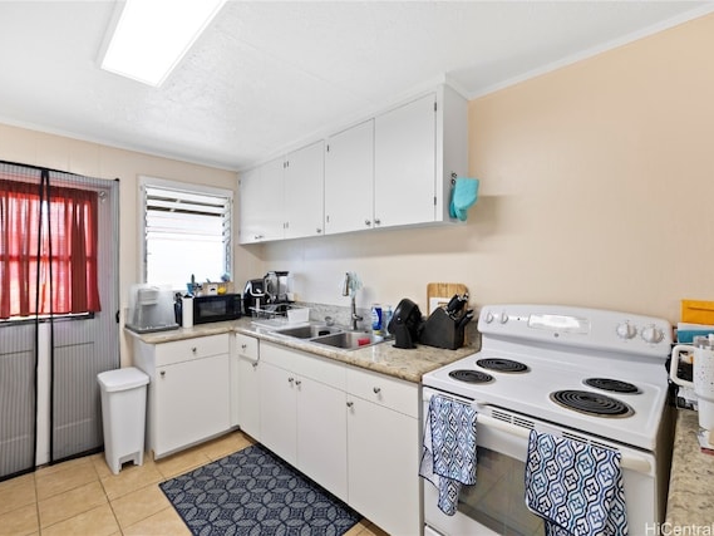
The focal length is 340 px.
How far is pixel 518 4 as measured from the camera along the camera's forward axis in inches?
52.1

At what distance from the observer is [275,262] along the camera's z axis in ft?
11.3

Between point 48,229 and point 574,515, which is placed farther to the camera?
point 48,229

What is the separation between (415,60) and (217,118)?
134cm

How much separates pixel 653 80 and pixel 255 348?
260 cm

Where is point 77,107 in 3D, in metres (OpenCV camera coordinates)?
(-1.72, -0.98, 2.04)

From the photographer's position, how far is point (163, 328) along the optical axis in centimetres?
257

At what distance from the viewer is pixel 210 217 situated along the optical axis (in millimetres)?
3236

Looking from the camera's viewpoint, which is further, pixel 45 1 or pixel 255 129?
pixel 255 129

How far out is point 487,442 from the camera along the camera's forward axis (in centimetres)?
128

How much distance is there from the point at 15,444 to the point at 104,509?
0.89 metres

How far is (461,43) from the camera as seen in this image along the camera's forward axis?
1.55m

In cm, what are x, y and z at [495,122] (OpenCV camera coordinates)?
(77, -82, 195)

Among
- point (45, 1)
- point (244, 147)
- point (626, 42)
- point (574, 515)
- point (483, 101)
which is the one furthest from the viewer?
point (244, 147)

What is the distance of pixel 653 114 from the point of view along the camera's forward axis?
1.50 m

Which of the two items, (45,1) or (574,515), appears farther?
(45,1)

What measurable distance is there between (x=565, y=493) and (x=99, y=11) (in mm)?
2326

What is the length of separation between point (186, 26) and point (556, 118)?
1.76 metres

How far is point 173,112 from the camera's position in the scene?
2.13 metres

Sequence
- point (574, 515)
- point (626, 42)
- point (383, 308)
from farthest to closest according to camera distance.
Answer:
point (383, 308)
point (626, 42)
point (574, 515)

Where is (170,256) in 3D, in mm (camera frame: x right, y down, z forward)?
(-1638, -98, 2933)

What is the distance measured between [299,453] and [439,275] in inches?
55.6

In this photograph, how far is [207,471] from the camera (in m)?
2.24
